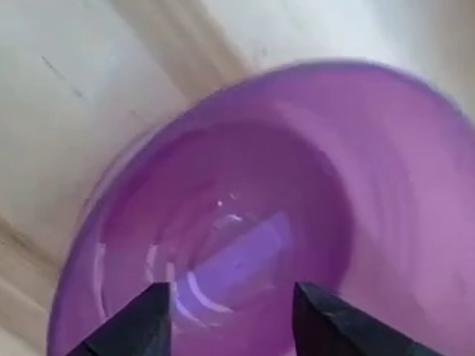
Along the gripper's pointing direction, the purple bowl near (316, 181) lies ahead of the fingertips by 0.060 m.
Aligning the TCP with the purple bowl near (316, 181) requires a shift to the right.
